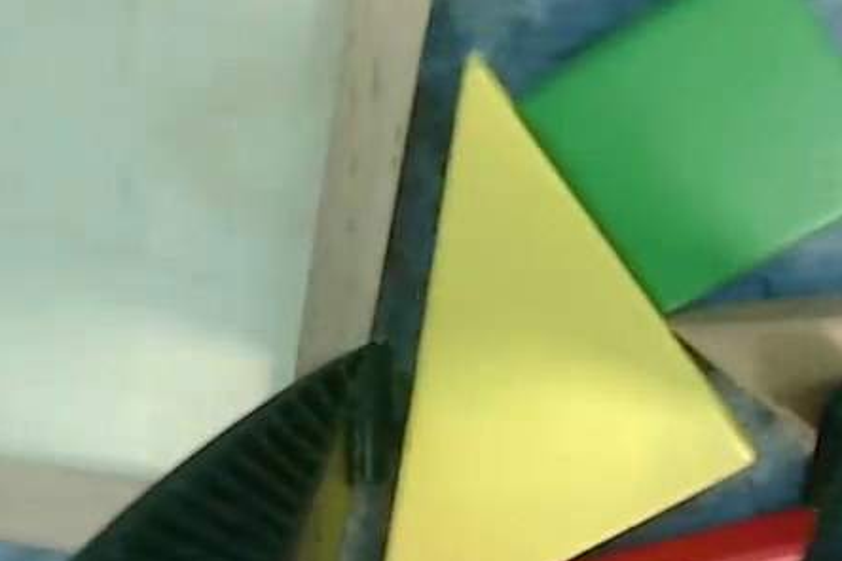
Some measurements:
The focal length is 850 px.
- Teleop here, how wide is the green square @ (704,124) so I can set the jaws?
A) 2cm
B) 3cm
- B
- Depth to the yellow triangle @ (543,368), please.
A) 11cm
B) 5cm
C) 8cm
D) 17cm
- A
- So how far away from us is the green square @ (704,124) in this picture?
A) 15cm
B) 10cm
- B
